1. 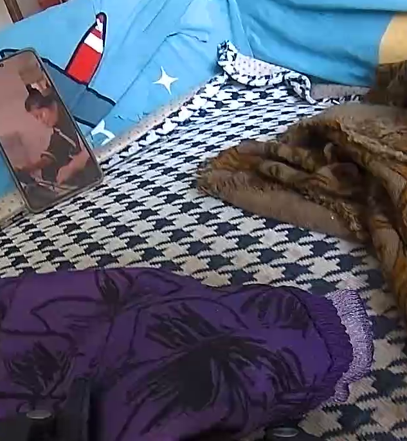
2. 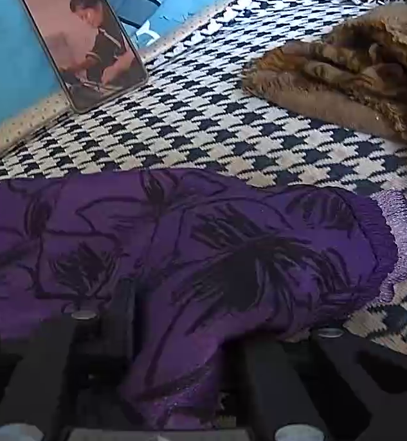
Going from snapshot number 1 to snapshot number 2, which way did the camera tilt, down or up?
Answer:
down
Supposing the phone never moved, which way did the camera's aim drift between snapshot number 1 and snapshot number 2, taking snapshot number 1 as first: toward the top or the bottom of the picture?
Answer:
the bottom
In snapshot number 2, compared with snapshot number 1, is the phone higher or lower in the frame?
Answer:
higher
